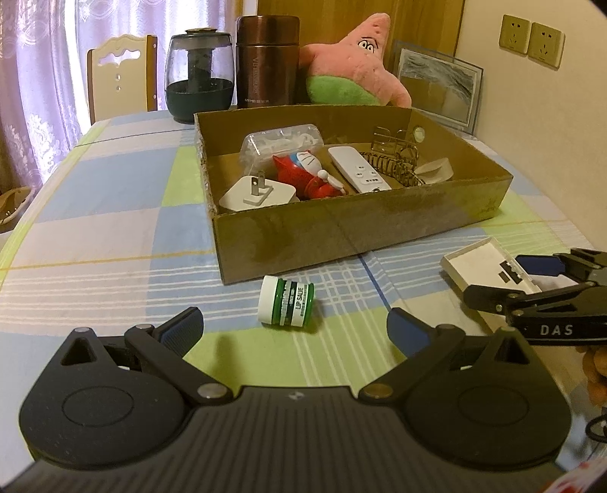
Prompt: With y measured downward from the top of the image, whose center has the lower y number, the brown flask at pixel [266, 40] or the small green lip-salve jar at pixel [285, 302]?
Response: the brown flask

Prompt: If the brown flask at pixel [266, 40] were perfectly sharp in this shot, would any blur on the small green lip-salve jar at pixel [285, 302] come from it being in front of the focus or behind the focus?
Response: in front of the focus

